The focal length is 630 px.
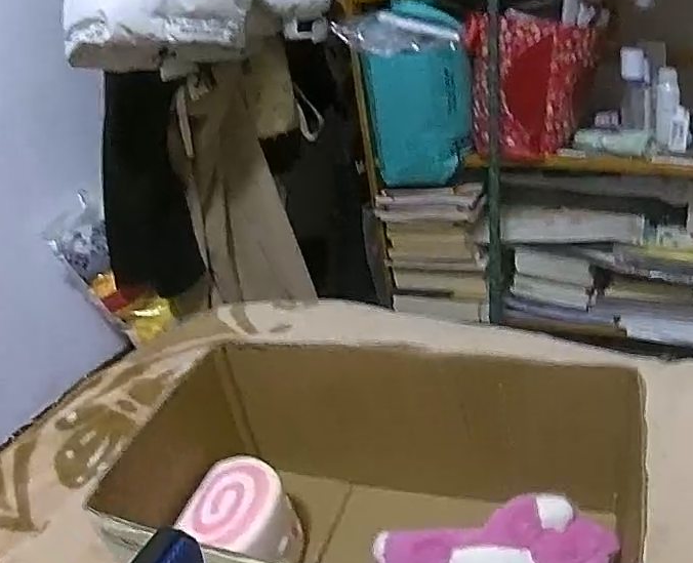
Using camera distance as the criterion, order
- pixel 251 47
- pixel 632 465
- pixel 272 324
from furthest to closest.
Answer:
pixel 251 47
pixel 272 324
pixel 632 465

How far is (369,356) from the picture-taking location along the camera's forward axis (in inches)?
13.32

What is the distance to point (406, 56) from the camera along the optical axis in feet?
3.270

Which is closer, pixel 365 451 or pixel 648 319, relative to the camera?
pixel 365 451

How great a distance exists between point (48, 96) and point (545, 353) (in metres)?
1.151

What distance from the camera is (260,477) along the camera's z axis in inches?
13.26

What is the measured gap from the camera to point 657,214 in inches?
40.80

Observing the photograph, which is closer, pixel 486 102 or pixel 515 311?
pixel 486 102

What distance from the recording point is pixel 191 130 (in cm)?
113.3

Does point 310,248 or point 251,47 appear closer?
point 251,47

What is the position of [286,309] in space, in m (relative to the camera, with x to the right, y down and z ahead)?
(-0.066, 0.029, 0.689)

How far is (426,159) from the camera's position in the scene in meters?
1.096

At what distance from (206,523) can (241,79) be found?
99.7cm

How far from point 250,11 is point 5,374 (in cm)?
86.2

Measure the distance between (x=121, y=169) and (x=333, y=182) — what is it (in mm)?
445

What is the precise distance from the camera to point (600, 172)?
1027mm

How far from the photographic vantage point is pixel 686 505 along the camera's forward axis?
1.080ft

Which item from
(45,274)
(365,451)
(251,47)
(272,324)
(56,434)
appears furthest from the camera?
(45,274)

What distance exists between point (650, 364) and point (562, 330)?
0.684m

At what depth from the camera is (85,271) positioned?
1220 mm

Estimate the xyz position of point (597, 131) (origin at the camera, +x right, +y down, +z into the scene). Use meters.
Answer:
(0.426, -0.271, 1.025)

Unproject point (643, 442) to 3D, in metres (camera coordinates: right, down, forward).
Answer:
(0.121, 0.066, 0.234)

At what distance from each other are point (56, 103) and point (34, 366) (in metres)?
0.551
